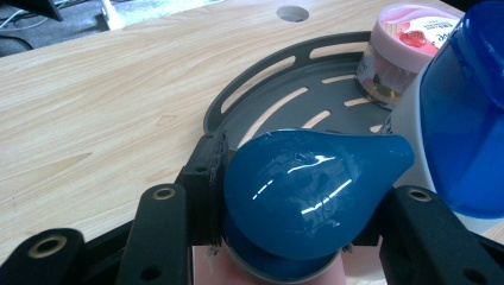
If an ultrasonic sensor beside the lens pinged both, which echo would return first: the glossy blue teardrop-shaped lid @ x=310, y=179 or the pink-lidded cup?
The glossy blue teardrop-shaped lid
Suppose the picture is spun 180°: on which side of the pink-lidded cup does the glossy blue teardrop-shaped lid land, left or right?
Right
If the pink-lidded cup slid sideways at a constant speed, which way, left or right, would get it out of the photo sooner?
Right
If two balls were rolled at equal speed straight from the camera, one to the pink-lidded cup and one to the glossy blue teardrop-shaped lid, which object would be hit later, the glossy blue teardrop-shaped lid or the pink-lidded cup?
The pink-lidded cup
